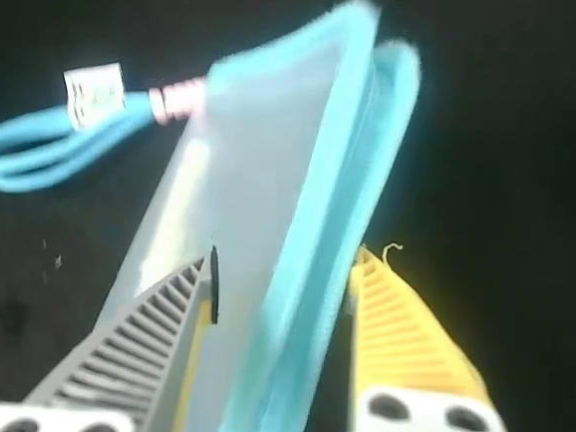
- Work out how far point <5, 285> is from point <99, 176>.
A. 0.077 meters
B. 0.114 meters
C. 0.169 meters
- A
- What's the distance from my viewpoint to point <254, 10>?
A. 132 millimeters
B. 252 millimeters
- B
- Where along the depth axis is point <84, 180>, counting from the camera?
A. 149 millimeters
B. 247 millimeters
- B
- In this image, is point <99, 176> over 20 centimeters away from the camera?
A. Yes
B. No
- A
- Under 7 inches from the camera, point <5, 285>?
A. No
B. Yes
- A
